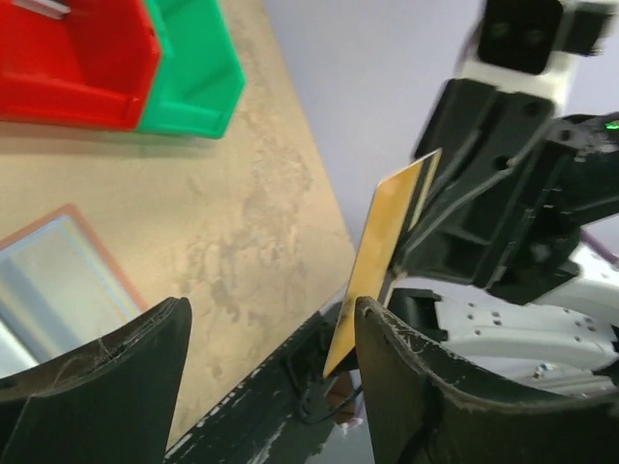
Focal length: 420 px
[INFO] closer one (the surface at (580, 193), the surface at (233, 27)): surface at (580, 193)
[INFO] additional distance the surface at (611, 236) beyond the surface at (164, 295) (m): 0.28
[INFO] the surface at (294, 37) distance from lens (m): 0.76
